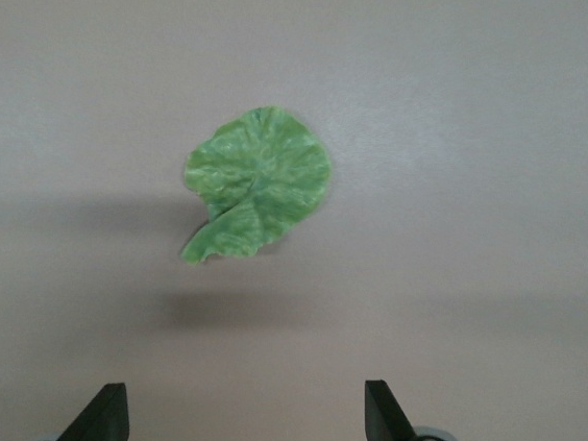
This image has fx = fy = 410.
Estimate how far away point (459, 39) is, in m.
0.316
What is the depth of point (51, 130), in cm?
33.5
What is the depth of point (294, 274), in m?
0.351
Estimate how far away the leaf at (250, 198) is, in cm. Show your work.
Physical size ≈ 10.0 cm
Endpoints: (204, 142), (281, 236)
Apparent size = √((281 − 204)² + (236 − 142)²) = 122 px
Depth = focal length × physical size / apparent size = 410 × 10.0 / 122 = 33.6 cm
